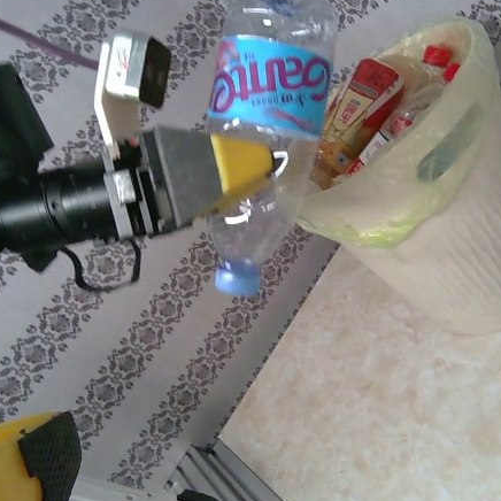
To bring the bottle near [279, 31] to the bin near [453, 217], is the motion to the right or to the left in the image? right
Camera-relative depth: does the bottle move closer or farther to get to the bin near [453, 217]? farther
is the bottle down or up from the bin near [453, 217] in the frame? up
